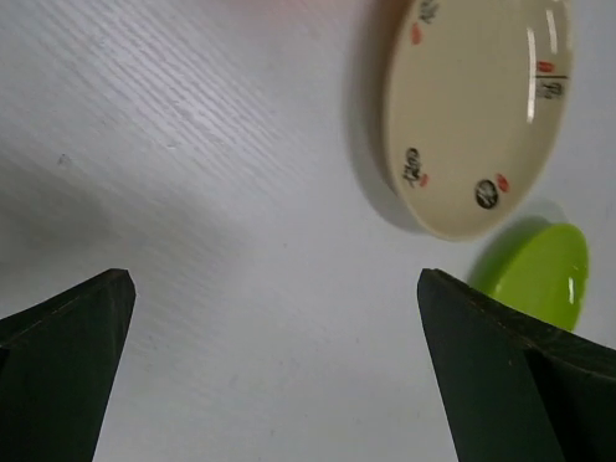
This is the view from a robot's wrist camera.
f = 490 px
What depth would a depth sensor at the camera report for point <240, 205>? It's about 0.187 m away.
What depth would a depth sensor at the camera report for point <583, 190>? It's about 0.378 m away.
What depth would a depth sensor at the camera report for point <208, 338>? It's about 0.197 m away.
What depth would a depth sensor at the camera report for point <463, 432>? It's about 0.115 m away.
